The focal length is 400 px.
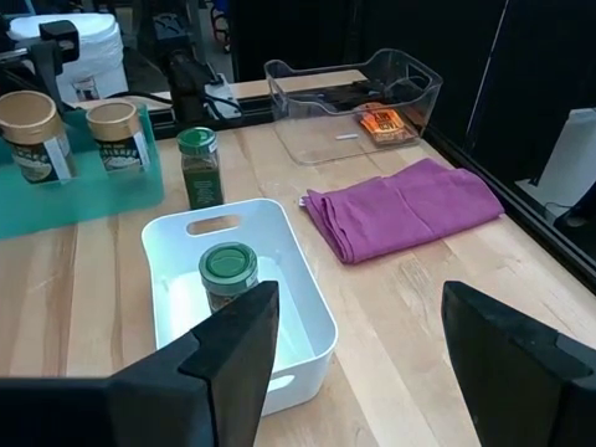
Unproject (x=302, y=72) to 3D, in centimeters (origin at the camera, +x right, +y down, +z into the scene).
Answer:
(0.9, -26.7, 71.7)

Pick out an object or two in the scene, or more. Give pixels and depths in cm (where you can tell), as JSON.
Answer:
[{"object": "purple cloth", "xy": [405, 204], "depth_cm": 52.4}, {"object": "clear tray", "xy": [405, 86]}, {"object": "white bin", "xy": [293, 286], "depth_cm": 40.8}]

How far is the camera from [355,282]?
0.446 metres

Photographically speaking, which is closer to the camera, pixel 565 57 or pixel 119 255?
pixel 119 255

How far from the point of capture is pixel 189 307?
419mm

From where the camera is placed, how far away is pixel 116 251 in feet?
1.589

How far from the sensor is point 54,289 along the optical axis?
44.1 cm

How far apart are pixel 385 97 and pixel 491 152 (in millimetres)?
1252

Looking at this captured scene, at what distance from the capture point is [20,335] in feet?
1.310

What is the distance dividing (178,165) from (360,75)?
0.389 m

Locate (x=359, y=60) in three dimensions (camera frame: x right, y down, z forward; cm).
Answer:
(21.1, -55.7, 136.9)

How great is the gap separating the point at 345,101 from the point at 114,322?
0.546 m

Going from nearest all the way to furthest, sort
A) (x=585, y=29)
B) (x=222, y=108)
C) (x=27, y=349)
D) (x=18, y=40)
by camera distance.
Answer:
(x=27, y=349)
(x=18, y=40)
(x=222, y=108)
(x=585, y=29)

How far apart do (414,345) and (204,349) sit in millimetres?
357

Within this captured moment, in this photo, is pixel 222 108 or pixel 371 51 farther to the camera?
pixel 371 51

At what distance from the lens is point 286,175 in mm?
598

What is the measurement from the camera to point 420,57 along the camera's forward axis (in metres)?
1.417

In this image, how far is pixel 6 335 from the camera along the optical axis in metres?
0.400
